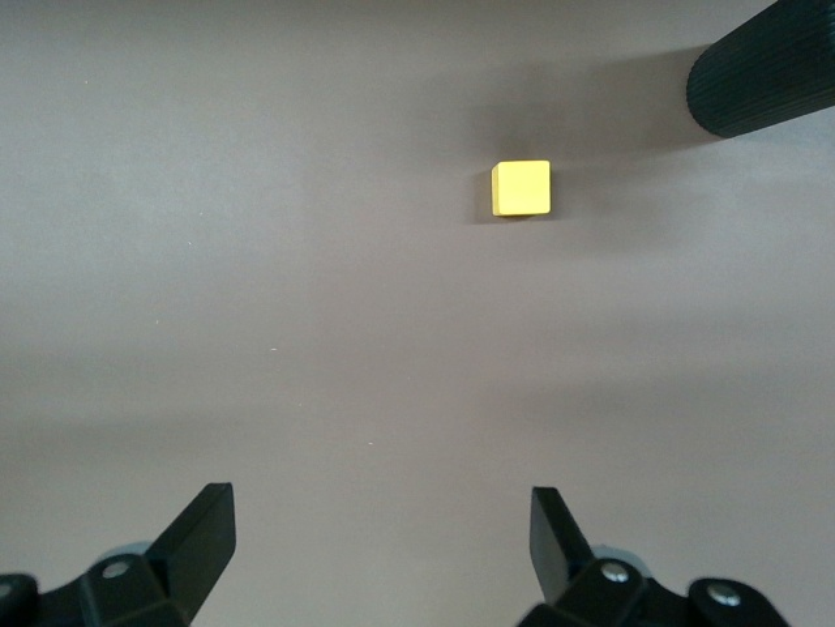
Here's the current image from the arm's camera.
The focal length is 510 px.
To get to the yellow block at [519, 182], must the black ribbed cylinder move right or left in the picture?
left
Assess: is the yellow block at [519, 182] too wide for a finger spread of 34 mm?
Yes
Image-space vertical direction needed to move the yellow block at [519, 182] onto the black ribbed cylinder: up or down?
up
